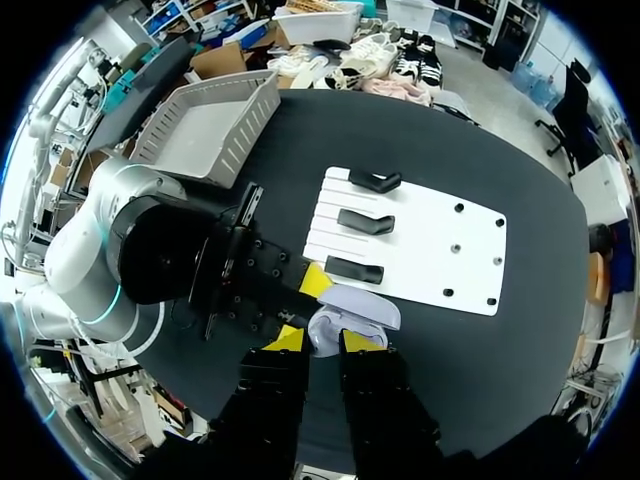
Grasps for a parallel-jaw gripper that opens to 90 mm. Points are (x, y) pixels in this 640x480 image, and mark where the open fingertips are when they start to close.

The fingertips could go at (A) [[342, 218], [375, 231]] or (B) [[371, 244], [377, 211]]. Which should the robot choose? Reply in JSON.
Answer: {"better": "B", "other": "too_narrow"}

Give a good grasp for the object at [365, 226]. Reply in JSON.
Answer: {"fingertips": [[361, 241], [367, 210]]}

